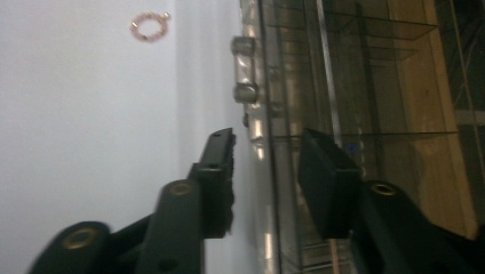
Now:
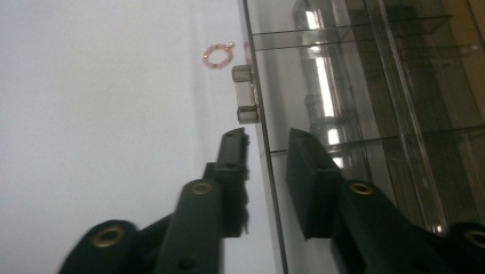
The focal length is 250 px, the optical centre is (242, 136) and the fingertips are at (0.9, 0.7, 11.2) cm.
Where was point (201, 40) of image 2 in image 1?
[130, 5]
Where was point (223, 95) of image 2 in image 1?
[153, 73]
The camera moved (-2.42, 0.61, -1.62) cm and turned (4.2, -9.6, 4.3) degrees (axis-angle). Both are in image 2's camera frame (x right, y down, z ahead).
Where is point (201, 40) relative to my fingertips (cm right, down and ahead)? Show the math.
Match in image 1: (130, 5)
Lens distortion: small
With the camera's turn undone = (130, 5) rotated by (-4.2, 9.6, -4.3) degrees = (172, 41)
Parallax in x = 172 − 201 = -29 px
Pixels from centre = 172 − 242 = -70 px
Depth = (focal length × move right − pixels from centre × move ahead) ÷ parallax = (250 × (-2.42) − (-70) × (-1.62)) ÷ (-29) = (-605 − 113.4) ÷ (-29) = -718.4 ÷ (-29) = 24.8 cm
Right of the camera ≈ -4.1 cm
Down from the camera ≈ -9.7 cm
From the fingertips = (right, down, depth) − fingertips = (-4.1, -9.7, 24.8) − (0.9, 0.7, 11.2) = (-5.0, -10.4, 13.6) cm
Would closing now pinch that exact spot? no
